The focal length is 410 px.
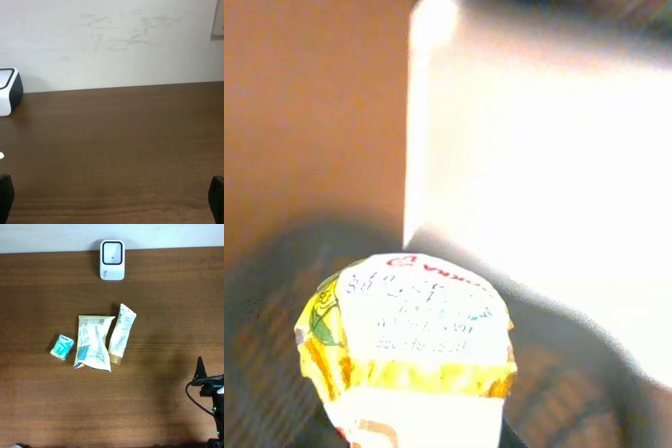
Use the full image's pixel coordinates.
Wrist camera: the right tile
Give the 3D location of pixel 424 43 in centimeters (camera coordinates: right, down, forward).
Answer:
(-3.1, -23.3, 51.8)

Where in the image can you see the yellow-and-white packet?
(410,339)

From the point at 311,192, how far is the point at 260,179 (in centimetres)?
7.3

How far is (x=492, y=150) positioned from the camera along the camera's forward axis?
0.552 metres

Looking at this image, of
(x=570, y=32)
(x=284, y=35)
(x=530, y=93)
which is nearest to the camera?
(x=284, y=35)

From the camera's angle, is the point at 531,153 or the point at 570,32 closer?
the point at 570,32

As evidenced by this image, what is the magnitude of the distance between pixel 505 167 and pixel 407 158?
0.149m

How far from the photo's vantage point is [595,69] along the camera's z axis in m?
0.435

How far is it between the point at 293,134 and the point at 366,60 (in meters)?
0.139

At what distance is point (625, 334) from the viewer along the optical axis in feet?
1.957

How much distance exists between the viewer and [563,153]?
0.502 metres

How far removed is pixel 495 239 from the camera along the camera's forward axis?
0.633 metres

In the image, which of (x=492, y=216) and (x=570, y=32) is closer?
(x=570, y=32)

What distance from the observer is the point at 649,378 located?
1.857 feet

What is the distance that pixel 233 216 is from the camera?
329mm

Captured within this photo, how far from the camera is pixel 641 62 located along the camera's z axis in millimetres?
411

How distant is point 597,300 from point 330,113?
43.9cm

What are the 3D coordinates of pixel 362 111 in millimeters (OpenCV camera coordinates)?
(-101, -132, 467)
